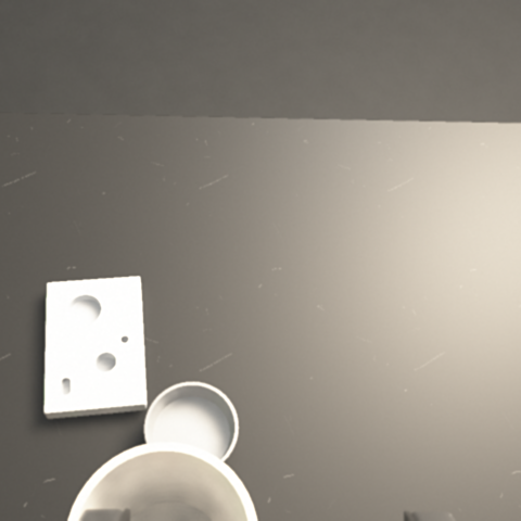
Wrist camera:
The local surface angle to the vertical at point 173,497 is 5°.
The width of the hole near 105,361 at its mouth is 1.4 centimetres.
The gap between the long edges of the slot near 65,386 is 0.7 centimetres.
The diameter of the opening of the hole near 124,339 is 0.6 centimetres.
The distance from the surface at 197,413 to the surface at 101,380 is 6.6 centimetres.
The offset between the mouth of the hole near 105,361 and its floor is 1.1 centimetres.
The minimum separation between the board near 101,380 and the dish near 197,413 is 0.7 centimetres.
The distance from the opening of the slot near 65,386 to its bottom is 0.7 centimetres.
